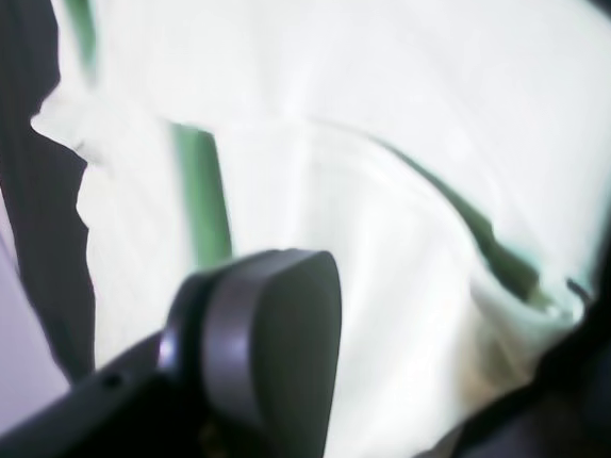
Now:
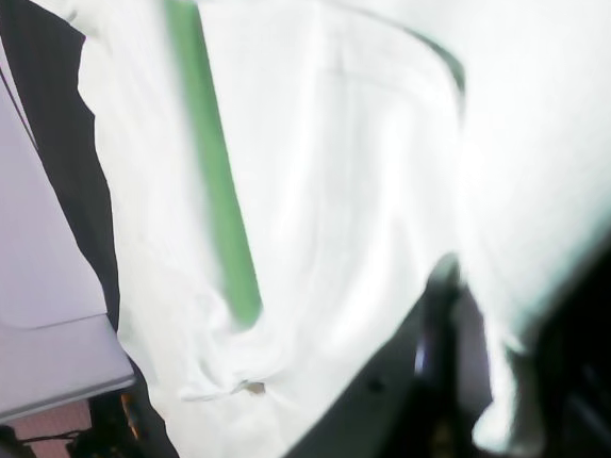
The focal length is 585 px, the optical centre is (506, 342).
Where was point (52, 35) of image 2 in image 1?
[48, 165]
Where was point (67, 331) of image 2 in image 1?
hidden
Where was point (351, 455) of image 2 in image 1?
on the gripper
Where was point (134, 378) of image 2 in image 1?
out of view
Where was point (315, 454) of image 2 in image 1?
on the gripper
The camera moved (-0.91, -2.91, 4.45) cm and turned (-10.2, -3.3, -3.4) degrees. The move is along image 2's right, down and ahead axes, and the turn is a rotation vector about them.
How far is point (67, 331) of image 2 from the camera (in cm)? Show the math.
Same point in image 1: hidden, so can't triangulate
Estimated depth ~ 69.4 cm
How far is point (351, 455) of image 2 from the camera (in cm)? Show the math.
Same point in image 1: it moves with the camera, so can't triangulate
Estimated depth ~ 7.0 cm
